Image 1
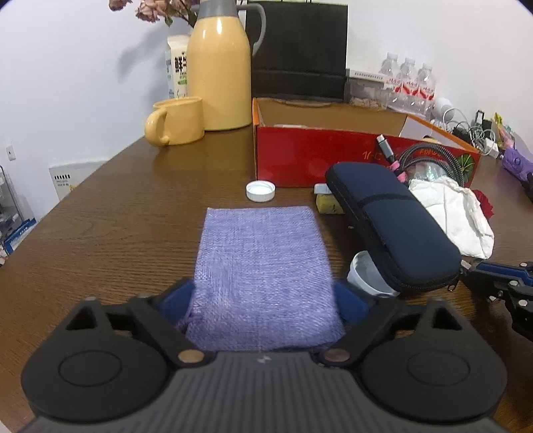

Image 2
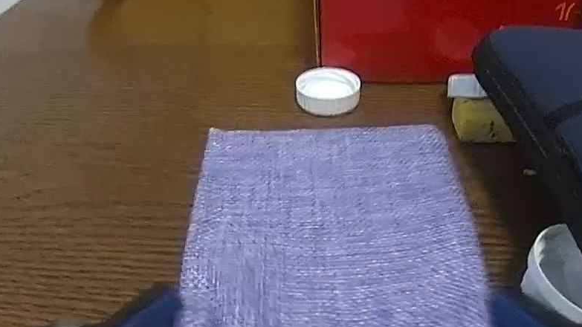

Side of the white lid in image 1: right.
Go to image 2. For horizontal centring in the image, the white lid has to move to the left.
